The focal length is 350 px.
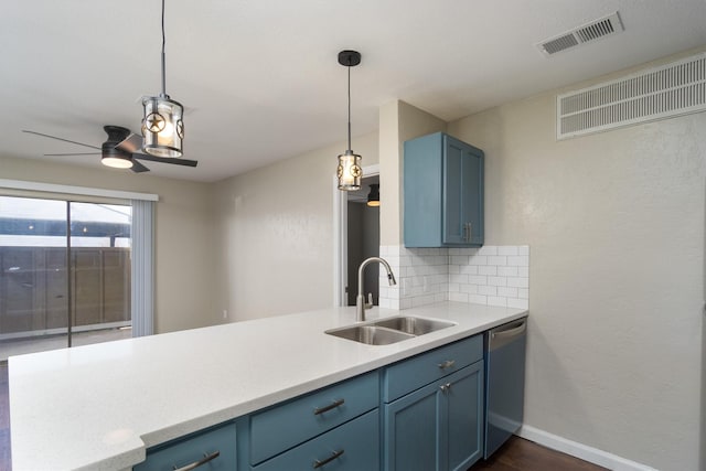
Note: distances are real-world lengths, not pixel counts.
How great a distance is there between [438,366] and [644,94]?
2.03m

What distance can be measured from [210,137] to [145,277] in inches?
105

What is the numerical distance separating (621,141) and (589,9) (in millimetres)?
902

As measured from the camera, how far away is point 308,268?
157 inches

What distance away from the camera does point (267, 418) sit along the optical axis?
1129 millimetres

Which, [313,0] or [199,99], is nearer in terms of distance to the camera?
[313,0]

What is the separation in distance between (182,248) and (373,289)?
10.2 feet

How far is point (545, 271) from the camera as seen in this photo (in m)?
2.49

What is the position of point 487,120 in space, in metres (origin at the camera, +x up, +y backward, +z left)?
(0.93, -2.83, -1.08)

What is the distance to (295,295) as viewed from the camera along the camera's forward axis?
164 inches

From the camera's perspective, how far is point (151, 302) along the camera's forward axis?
5.09 metres

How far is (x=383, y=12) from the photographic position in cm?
169

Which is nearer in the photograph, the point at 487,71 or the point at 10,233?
the point at 487,71

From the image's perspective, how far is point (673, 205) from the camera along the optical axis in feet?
6.57

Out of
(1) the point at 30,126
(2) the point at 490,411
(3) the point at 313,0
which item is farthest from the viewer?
(1) the point at 30,126

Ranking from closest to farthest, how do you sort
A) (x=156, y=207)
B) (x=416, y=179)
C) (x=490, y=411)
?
(x=490, y=411) → (x=416, y=179) → (x=156, y=207)

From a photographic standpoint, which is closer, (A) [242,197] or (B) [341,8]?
(B) [341,8]

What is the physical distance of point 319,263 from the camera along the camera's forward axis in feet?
12.7

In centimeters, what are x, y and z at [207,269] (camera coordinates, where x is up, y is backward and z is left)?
(-56, -575, 238)

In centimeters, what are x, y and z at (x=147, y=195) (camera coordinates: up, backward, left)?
(57, -504, 295)

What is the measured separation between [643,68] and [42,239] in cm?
629

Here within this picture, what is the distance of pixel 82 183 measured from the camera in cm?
461

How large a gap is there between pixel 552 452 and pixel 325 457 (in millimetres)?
1895
